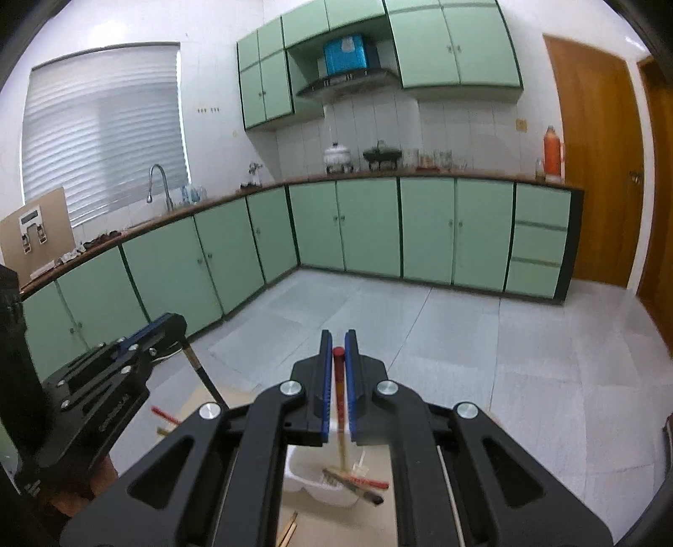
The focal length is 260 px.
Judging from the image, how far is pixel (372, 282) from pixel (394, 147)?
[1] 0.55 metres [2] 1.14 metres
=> 2
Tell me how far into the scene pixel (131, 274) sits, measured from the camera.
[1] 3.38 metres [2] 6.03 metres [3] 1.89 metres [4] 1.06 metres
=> 4
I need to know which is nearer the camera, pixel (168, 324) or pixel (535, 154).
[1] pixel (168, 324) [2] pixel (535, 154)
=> 1
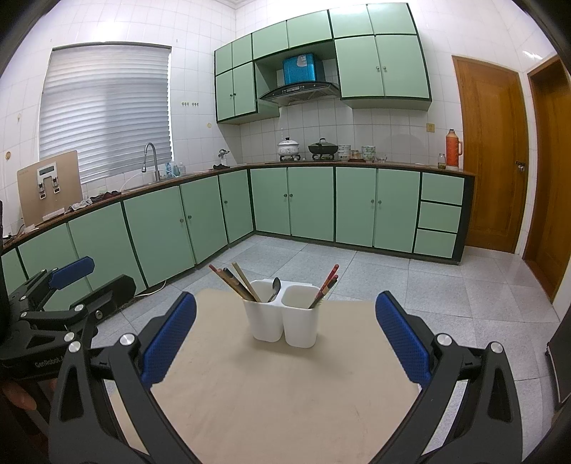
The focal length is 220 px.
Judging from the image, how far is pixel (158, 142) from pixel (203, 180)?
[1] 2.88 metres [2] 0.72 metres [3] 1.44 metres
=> 2
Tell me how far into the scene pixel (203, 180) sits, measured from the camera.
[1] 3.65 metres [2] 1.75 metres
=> 2
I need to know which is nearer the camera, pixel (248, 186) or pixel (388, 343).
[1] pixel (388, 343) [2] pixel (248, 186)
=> 1
